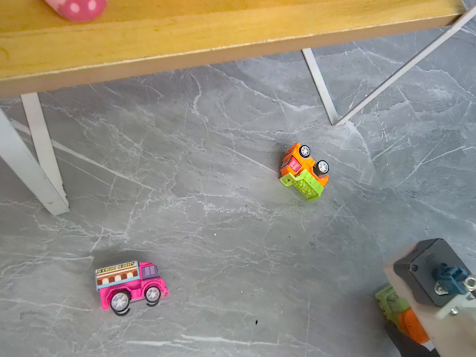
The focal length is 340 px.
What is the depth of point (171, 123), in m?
0.314
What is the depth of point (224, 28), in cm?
16.1
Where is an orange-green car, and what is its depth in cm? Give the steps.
Position in the image: (304, 173)
Edges: (282, 156), (325, 184)
Size in the image = √((325 − 282)² + (184 − 156)²) = 51 px
Real size ≈ 4.8 cm
Distance = focal length × real size ÷ size in the image = 340 × 4.8 ÷ 51 = 32.0 cm
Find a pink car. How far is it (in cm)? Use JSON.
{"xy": [131, 280], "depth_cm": 23.9}
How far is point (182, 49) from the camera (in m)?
0.150
